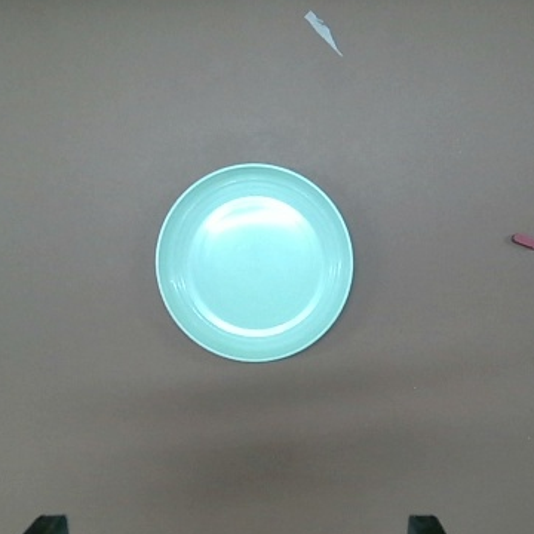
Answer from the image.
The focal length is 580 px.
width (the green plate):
19.6 centimeters.
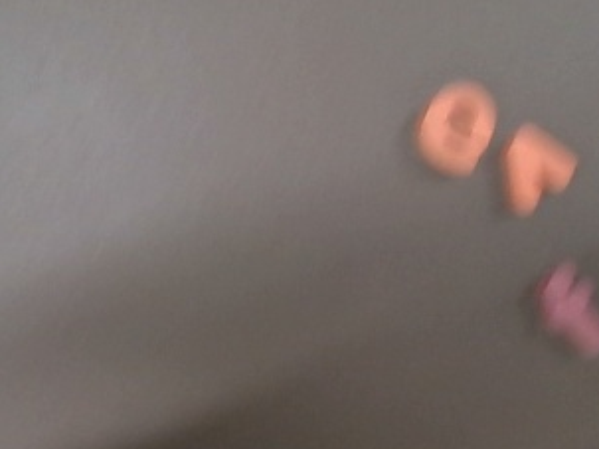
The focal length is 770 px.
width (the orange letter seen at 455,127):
2.4 centimeters.
